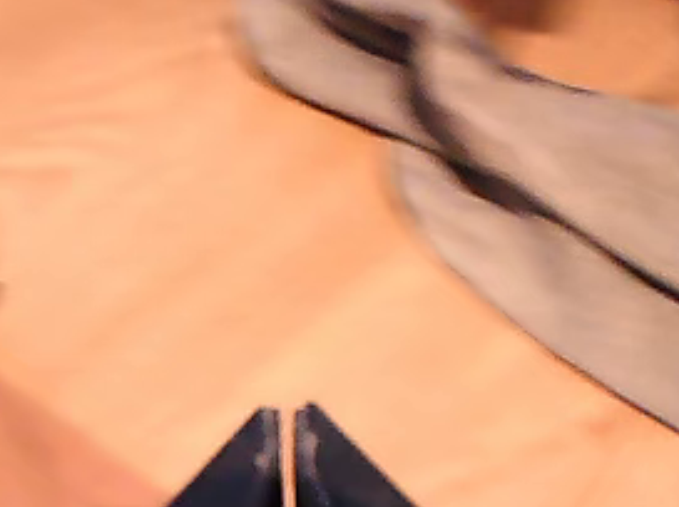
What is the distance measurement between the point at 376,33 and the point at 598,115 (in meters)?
0.08

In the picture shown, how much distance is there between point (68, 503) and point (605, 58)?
0.820 ft

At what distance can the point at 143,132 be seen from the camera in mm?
378

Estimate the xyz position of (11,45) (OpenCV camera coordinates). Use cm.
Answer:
(-11.8, -7.4, 39.3)

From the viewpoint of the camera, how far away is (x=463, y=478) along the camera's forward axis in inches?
12.86

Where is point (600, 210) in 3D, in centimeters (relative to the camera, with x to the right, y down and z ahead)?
(8.6, -1.5, 37.9)

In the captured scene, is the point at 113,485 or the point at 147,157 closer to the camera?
the point at 113,485

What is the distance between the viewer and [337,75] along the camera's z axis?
39.3 centimetres

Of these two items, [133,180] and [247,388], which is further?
[133,180]

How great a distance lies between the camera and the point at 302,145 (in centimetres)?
38.3

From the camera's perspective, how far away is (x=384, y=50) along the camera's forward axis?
396 mm

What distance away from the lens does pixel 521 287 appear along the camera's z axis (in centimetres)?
36.2

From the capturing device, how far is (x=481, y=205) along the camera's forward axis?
1.239ft

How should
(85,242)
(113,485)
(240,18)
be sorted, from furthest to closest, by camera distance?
(240,18) → (85,242) → (113,485)

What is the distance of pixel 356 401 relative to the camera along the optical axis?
0.33m

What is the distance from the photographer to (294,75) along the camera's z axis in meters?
0.39

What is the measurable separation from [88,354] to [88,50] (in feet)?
0.40

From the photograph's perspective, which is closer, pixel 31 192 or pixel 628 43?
pixel 31 192

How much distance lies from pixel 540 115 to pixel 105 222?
153 mm

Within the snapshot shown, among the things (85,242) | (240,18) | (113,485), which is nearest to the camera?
(113,485)

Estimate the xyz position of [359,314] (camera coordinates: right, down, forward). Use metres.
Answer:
(0.006, 0.019, 0.348)

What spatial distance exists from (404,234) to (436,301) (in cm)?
2.6
